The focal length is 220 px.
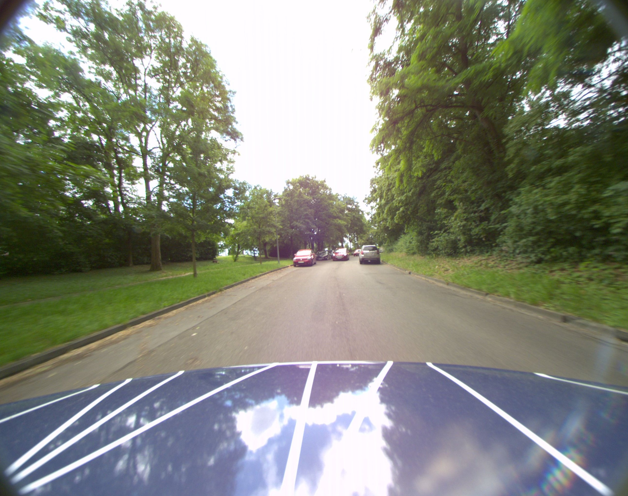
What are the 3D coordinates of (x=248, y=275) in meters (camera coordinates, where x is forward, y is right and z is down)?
(12.81, -3.77, 1.58)

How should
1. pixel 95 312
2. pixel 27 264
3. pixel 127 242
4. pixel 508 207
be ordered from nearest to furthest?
pixel 95 312 < pixel 508 207 < pixel 27 264 < pixel 127 242

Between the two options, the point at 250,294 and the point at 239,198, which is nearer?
the point at 250,294

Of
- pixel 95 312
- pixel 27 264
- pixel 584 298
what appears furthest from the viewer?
pixel 27 264

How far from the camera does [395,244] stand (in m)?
29.4

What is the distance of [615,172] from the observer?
195 inches

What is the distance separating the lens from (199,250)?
24.6 metres

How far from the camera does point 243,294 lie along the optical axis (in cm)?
854

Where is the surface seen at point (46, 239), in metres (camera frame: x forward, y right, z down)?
(11.38, -13.58, -0.42)

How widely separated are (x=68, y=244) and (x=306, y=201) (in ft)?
68.7

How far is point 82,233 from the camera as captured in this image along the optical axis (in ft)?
42.5

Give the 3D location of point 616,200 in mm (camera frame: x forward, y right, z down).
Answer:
(4765, 6509, -1016)

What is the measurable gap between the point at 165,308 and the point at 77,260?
12236 mm

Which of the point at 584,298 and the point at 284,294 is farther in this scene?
the point at 284,294

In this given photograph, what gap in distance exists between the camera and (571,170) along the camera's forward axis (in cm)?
585

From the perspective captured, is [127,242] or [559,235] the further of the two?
[127,242]

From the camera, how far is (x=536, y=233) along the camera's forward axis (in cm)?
639

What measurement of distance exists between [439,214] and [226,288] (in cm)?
1239

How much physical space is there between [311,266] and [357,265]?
418 centimetres

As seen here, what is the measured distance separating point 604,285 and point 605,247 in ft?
4.58

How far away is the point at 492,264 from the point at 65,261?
2145 centimetres

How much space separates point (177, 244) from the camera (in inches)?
856

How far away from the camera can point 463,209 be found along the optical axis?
33.9 ft
